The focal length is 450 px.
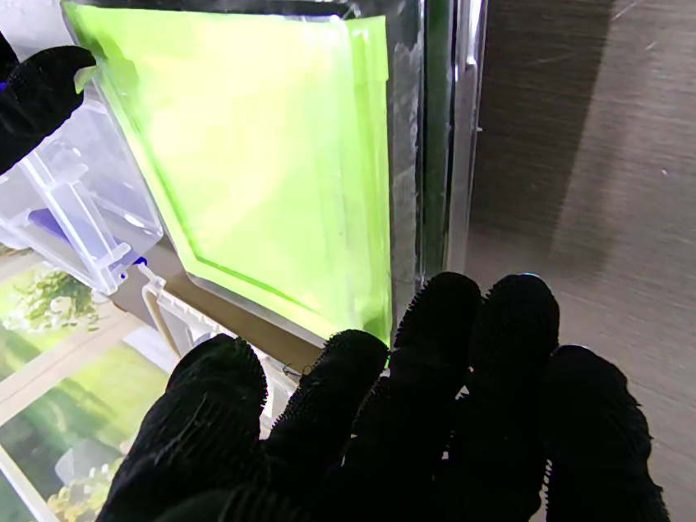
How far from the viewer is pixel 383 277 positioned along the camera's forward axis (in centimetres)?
14.3

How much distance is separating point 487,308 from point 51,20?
0.299m

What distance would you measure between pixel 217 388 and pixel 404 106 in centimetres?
7.9

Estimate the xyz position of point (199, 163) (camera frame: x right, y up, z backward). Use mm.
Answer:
(-52, 33, -155)

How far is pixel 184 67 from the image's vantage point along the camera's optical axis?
12.9cm

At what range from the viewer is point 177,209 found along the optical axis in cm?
18.3

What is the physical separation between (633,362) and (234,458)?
0.500 feet

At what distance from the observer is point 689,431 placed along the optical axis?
17.1 cm

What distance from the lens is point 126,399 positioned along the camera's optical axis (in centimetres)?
48.7

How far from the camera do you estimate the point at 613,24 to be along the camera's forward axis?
0.114 meters

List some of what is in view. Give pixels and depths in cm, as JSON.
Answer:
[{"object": "lid", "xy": [256, 149], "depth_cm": 13.4}]

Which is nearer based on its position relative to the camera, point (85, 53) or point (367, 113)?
point (367, 113)

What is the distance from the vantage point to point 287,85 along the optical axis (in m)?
0.112

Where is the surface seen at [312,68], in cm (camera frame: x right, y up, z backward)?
(-0.8, 4.4, -10.5)

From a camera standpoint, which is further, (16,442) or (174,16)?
(16,442)

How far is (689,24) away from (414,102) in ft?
0.203

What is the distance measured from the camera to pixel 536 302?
0.344ft
